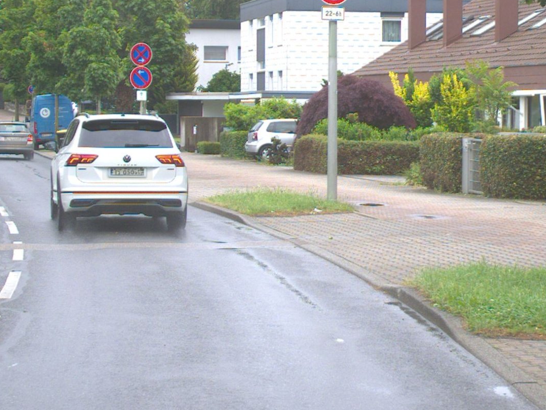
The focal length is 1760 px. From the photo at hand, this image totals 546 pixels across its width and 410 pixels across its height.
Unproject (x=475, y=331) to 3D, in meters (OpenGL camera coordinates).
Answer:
(1.49, -0.92, -12.94)

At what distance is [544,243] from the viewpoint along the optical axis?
21422 millimetres

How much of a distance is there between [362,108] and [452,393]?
1740 inches

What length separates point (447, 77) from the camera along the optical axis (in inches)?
2035

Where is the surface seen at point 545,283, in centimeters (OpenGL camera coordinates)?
(243, -70, -1570)

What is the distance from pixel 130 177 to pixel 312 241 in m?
2.97

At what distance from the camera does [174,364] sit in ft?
38.1

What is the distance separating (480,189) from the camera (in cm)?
3430

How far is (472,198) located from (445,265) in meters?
12.8

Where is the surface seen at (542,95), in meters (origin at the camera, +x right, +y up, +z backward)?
(7.49, 3.01, -48.75)

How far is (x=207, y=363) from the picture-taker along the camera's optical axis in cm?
1150

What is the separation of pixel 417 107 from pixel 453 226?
1217 inches

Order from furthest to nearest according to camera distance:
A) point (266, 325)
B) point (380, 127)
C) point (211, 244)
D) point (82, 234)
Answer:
point (380, 127) → point (82, 234) → point (211, 244) → point (266, 325)

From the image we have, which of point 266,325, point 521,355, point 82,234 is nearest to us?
point 521,355

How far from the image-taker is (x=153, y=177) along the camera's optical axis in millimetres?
23973

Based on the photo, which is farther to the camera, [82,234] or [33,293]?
[82,234]

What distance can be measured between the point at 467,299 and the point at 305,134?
44.2 meters

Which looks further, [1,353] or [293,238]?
[293,238]

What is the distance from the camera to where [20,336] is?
12.9m

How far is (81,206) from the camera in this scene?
78.7ft

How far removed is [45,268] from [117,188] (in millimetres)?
5423

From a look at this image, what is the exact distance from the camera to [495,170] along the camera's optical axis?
107 feet

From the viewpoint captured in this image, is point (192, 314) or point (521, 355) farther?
point (192, 314)
